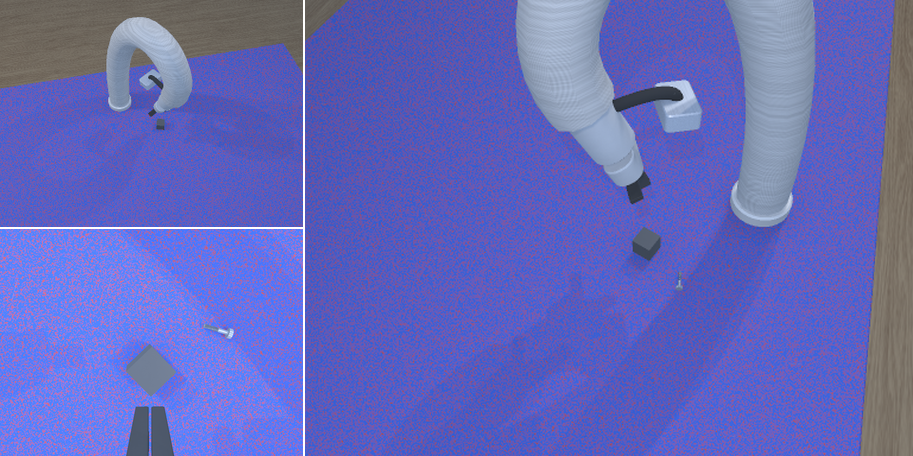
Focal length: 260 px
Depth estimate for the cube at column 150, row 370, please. Approximately 21 cm
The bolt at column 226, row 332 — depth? Approximately 24 cm
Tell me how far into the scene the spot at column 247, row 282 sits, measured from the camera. Approximately 24 cm
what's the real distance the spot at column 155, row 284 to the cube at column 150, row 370 Approximately 8 cm
